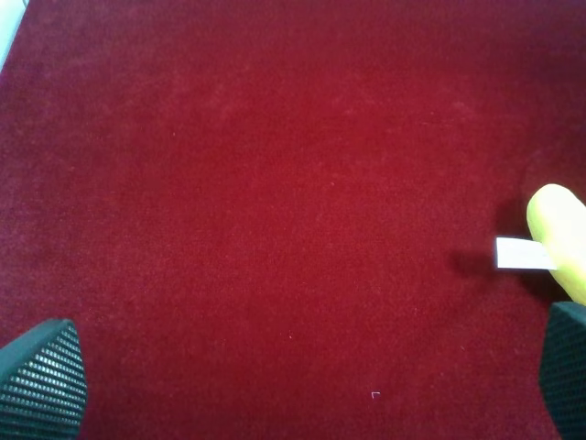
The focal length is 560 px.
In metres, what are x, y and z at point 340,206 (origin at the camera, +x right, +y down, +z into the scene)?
(0.034, -0.011, 0.432)

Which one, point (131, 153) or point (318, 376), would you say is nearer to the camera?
point (318, 376)

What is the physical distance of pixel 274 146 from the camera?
1.531ft

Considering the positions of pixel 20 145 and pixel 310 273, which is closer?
pixel 310 273

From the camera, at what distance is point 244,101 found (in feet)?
1.628

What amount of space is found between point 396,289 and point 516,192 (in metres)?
0.133

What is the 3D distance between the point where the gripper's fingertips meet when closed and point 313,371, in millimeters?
248

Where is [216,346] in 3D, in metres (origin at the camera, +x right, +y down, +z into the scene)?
(-0.052, 0.083, 0.368)

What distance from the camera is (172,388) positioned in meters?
0.353

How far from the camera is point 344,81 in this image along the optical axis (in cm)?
51.1

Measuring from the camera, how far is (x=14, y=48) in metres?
0.535

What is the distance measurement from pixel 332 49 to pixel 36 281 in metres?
0.331

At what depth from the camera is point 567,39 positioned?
1.784 ft

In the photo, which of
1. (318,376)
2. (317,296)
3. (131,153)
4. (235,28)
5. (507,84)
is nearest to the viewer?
(318,376)

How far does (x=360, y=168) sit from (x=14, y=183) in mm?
274

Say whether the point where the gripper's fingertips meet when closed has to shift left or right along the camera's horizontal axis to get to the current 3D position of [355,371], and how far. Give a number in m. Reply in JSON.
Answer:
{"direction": "right", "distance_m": 0.035}

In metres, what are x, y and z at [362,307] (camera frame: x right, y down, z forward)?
(0.046, 0.059, 0.384)

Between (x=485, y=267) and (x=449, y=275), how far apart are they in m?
0.028

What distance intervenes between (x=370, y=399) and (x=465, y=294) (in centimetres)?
10.2

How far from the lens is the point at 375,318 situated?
379mm

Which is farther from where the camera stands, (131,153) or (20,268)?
(131,153)

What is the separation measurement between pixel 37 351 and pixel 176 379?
0.880 feet

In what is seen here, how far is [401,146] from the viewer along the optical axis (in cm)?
46.7

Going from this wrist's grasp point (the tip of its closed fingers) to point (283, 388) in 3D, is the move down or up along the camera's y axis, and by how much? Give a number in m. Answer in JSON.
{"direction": "down", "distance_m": 0.077}

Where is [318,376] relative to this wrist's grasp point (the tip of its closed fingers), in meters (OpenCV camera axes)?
(0.011, 0.071, 0.237)

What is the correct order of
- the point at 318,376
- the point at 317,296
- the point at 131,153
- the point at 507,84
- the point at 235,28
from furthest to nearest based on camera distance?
the point at 235,28
the point at 507,84
the point at 131,153
the point at 317,296
the point at 318,376

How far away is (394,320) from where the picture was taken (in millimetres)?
379
